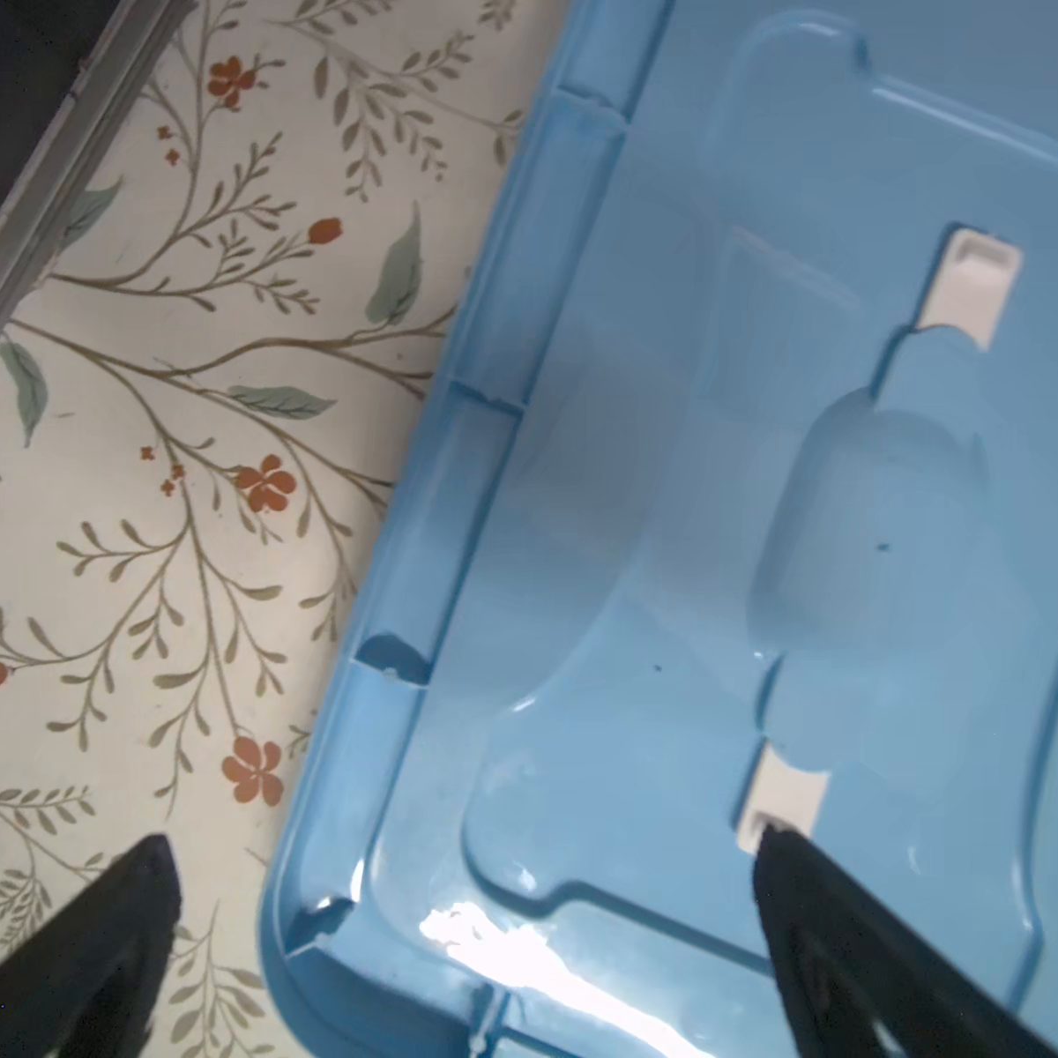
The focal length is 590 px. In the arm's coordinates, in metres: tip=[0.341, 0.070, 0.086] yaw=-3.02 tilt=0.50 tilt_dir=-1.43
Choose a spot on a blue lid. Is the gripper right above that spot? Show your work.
Blue lid: at (767, 512)
Spot straight below the gripper: (463, 738)
Error right in the picture ≈ 0.082 m
Error up in the picture ≈ 0.056 m
Picture right, in the arm's axes = (cos(yaw), sin(yaw)) = (cos(-3.02), sin(-3.02)) = (-0.993, -0.121)
Picture up, in the arm's axes = (-sin(yaw), cos(yaw)) = (0.121, -0.993)
Move = error right * picture right + error up * picture up = 0.082 * (-0.993, -0.121) + 0.056 * (0.121, -0.993) = (-0.075, -0.066) m
Target = tip + move = (0.341, 0.070) + (-0.075, -0.066) = (0.266, 0.004) m
Length of the move = sqrt((-0.075)^2 + (-0.066)^2) = 0.100 m
Lined up (within 0.02 m)? 0.100 >= 0.02, so no
